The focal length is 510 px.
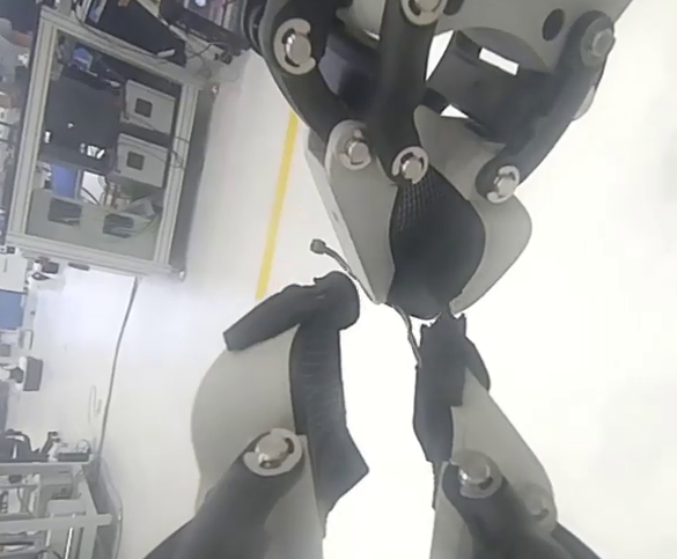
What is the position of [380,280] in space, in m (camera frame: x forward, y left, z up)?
(0.142, -0.012, -0.002)

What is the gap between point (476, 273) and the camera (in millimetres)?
132

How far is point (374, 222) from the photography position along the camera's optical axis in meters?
0.131

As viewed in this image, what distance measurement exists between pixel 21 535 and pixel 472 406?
4.382m

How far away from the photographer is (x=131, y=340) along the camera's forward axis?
3956mm

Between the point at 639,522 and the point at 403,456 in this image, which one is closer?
the point at 639,522

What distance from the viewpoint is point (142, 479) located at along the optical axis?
3248 mm

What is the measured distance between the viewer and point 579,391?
326 mm

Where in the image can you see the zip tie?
[410,332]

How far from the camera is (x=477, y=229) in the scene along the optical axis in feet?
0.422

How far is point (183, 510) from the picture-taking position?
8.643 feet

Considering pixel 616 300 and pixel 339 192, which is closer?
pixel 339 192

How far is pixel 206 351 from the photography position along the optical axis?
2772 millimetres

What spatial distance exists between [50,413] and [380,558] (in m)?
5.941

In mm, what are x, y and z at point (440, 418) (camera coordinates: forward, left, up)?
(104, -22, -30)

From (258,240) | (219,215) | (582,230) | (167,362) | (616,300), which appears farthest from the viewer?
(167,362)

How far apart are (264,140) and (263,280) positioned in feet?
2.353

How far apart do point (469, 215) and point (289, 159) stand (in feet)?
7.522
